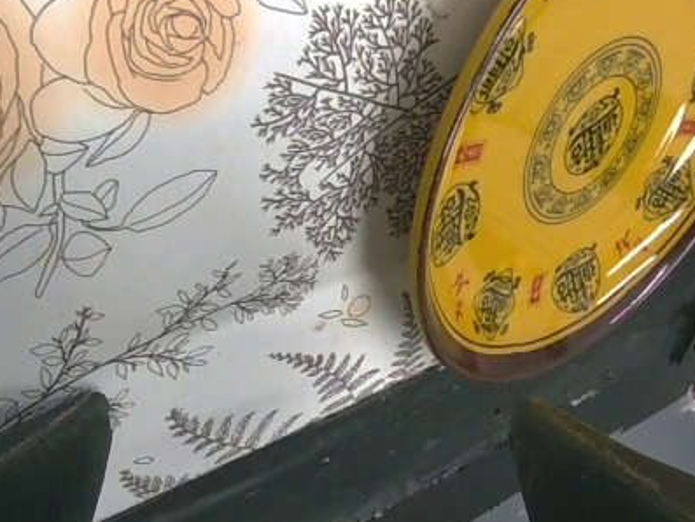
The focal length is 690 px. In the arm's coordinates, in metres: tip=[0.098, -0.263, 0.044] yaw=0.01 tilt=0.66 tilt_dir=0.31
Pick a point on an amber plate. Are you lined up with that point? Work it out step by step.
Amber plate: at (610, 130)
Going straight down, the gripper lands at: (241, 345)
Offset right in the picture ≈ 0.120 m
Offset up in the picture ≈ 0.028 m
Picture right, in the arm's axes = (cos(yaw), sin(yaw)) = (cos(0.01), sin(0.01)) = (1.000, 0.010)
Picture up, in the arm's axes = (-sin(yaw), cos(yaw)) = (-0.010, 1.000)
Move = offset right · picture right + offset up · picture up = 0.120 · (1.000, 0.010) + 0.028 · (-0.010, 1.000) = (0.120, 0.029) m
Target = tip + move = (0.098, -0.263) + (0.120, 0.029) = (0.218, -0.234) m
Length of the move = √(0.120² + 0.029²) = 0.123 m
Lined up (within 0.02 m)? 0.123 ≥ 0.02, so no
